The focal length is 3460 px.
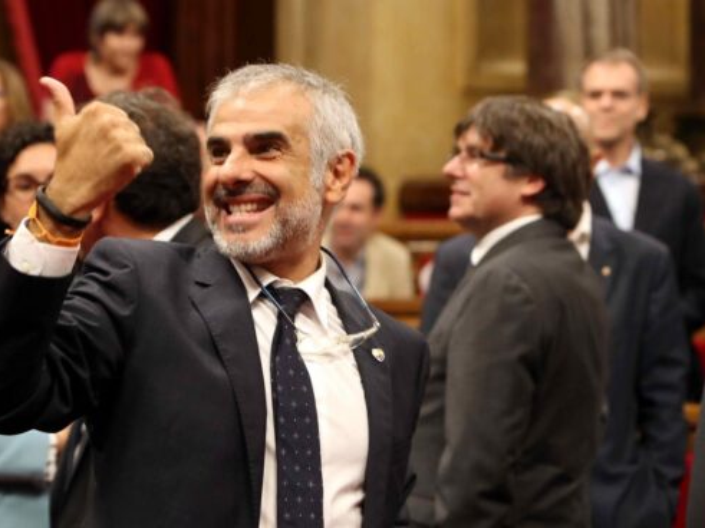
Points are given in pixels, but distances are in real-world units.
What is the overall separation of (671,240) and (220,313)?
622 cm

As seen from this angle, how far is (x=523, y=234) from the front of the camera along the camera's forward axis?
7288 millimetres

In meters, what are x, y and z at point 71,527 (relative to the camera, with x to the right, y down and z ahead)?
(-0.46, 0.43, 5.67)

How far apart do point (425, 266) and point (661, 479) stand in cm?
597

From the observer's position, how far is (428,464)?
726cm

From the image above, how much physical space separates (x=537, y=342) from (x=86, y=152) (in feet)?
8.66

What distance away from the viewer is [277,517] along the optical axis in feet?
16.1

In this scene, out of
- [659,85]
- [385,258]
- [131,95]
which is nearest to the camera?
[131,95]

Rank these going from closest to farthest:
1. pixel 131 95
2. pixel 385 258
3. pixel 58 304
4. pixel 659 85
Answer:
pixel 58 304
pixel 131 95
pixel 385 258
pixel 659 85

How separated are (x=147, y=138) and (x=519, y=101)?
62.1 inches

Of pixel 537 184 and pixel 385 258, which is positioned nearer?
pixel 537 184

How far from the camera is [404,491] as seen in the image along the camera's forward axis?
5.54 m

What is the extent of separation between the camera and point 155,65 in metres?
14.4

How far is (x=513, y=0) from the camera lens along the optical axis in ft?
54.5

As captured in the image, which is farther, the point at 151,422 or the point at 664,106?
the point at 664,106

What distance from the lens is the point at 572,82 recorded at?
14.4m

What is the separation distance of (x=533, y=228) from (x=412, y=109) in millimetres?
8719

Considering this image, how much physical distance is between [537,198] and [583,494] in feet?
2.31

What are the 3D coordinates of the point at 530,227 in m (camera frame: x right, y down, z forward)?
(0.38, -0.08, 7.31)

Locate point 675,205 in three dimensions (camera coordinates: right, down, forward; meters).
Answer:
(1.04, -0.19, 11.13)

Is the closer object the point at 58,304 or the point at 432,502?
the point at 58,304

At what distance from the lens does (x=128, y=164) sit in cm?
434

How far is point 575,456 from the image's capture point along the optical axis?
698cm
